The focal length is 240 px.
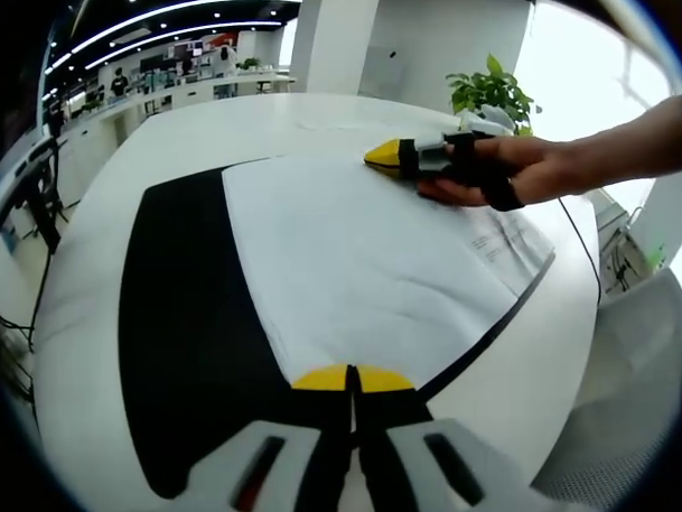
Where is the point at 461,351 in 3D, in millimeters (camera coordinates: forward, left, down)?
(132, -79, 63)

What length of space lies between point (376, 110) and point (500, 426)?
0.885 m

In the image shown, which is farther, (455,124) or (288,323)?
(455,124)

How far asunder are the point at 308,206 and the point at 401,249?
0.095 metres

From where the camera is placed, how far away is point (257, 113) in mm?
501

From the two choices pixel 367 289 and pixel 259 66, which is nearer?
pixel 367 289

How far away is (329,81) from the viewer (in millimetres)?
2260

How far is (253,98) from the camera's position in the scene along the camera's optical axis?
693mm

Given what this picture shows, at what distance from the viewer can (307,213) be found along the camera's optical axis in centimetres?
21.2

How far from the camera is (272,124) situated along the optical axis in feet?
1.384

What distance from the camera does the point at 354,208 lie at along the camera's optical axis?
223 millimetres

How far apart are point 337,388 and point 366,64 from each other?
12.964 ft

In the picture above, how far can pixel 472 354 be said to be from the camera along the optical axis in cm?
13.5

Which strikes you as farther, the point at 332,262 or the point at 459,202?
the point at 459,202

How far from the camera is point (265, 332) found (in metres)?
0.130

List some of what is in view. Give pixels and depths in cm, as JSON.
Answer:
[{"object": "page", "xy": [360, 268], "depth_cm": 17.2}]

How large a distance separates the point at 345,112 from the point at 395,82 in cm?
281.8

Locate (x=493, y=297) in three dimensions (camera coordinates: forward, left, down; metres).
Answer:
(0.164, -0.125, 0.034)
